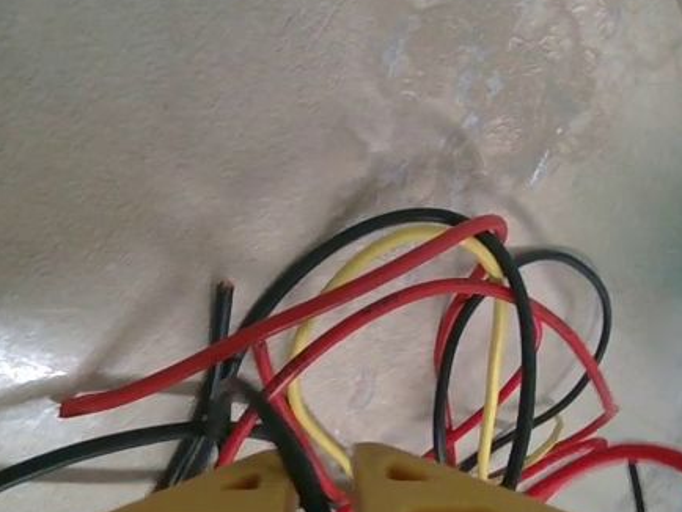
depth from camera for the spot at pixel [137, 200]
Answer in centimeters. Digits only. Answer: 10.0
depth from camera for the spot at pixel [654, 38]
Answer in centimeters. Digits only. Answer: 17.8
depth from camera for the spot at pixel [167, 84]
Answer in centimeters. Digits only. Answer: 9.4
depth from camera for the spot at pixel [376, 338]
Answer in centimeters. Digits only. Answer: 15.9
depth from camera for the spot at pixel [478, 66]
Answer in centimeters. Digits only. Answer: 13.7
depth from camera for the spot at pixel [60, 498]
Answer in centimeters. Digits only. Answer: 11.8
